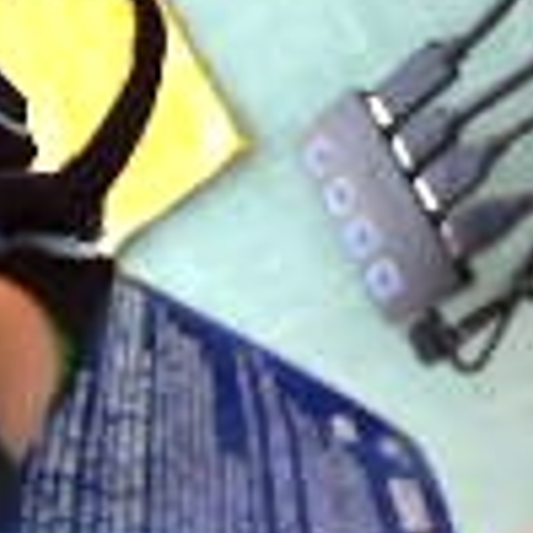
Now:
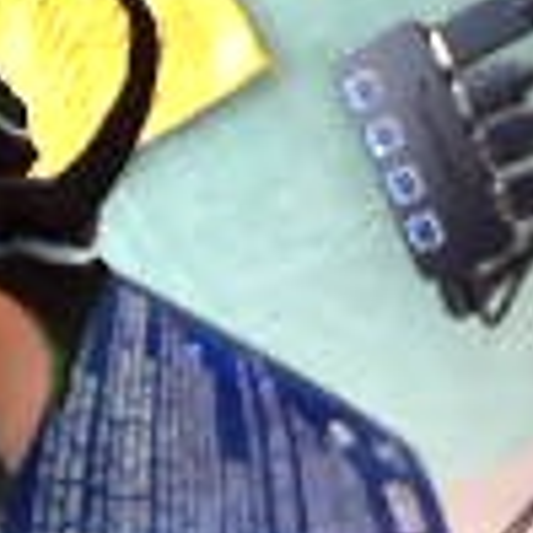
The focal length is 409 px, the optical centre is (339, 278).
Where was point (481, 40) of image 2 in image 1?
[414, 94]
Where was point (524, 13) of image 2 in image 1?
[445, 61]
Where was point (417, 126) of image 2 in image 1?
[367, 182]
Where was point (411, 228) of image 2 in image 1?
[373, 278]
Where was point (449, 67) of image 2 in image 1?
[389, 123]
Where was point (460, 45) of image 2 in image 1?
[397, 102]
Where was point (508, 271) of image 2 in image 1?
[487, 317]
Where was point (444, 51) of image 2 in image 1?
[383, 110]
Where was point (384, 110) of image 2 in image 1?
[339, 172]
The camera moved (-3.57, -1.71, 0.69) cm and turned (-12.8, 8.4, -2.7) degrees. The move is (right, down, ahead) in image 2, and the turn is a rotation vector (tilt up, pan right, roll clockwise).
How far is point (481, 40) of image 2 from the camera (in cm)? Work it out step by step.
In image 1: (414, 94)
Lens distortion: too large to triangulate
Depth by eye ≈ 11.5 cm
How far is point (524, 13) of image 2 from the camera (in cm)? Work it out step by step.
In image 1: (445, 61)
Lens distortion: too large to triangulate
Depth by eye ≈ 10.5 cm
